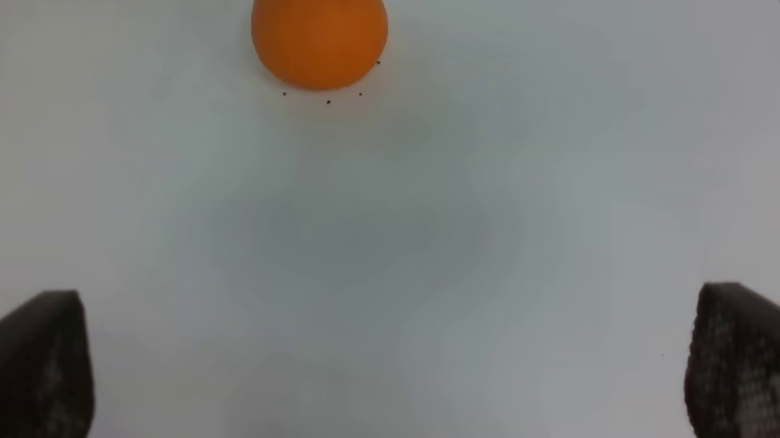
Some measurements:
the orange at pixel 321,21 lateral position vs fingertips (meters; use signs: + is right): -0.015
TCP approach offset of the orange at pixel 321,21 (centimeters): 35.3
